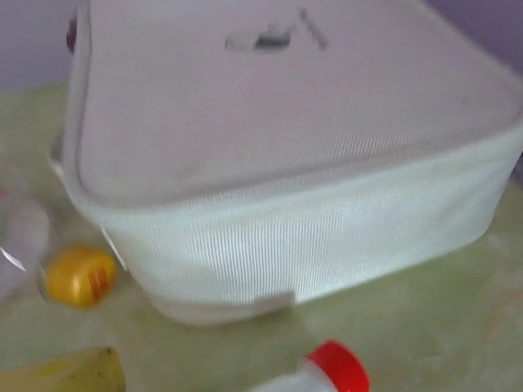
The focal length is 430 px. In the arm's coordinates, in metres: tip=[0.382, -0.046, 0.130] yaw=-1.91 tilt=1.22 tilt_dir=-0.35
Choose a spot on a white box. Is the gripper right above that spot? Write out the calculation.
White box: at (289, 119)
Going straight down, the gripper lands: below the picture
Offset right in the picture ≈ -0.017 m
Offset up in the picture ≈ 0.124 m
Picture right, in the arm's axes = (cos(yaw), sin(yaw)) = (cos(-1.91), sin(-1.91)) = (-0.333, -0.943)
Picture up, in the arm's axes = (-sin(yaw), cos(yaw)) = (0.943, -0.333)
Move = offset right · picture right + offset up · picture up = -0.017 · (-0.333, -0.943) + 0.124 · (0.943, -0.333) = (0.123, -0.025) m
New position = tip + move = (0.382, -0.046) + (0.123, -0.025) = (0.505, -0.071) m
Distance to move = √(0.123² + (-0.025)²) = 0.126 m
Lined up (within 0.02 m)? 0.126 ≥ 0.02, so no
